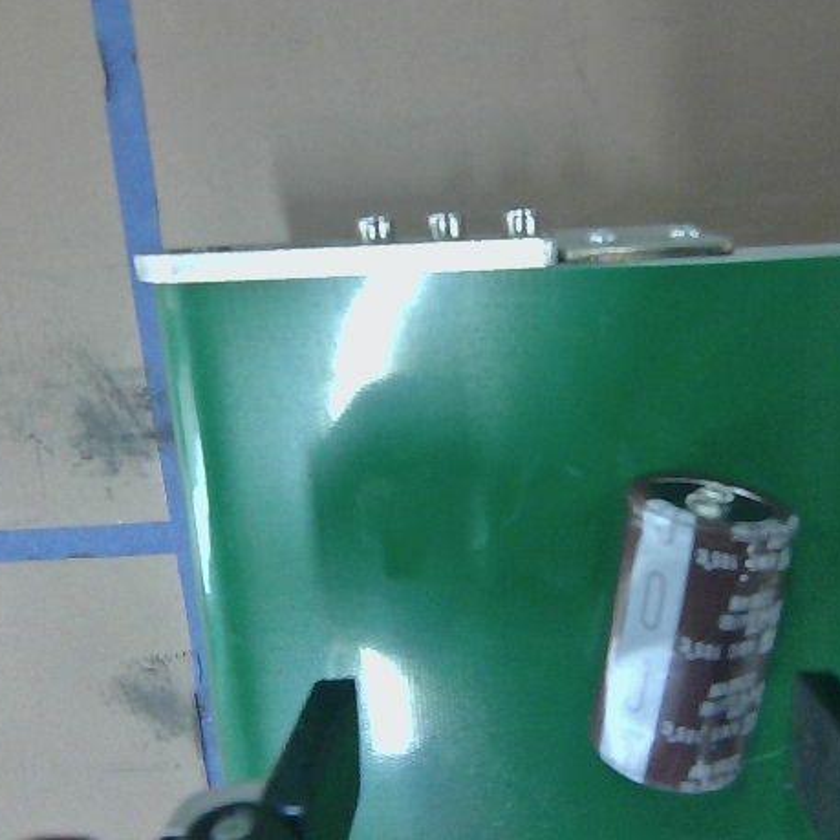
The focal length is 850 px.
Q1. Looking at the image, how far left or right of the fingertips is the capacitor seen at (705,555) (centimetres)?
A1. right 2.6

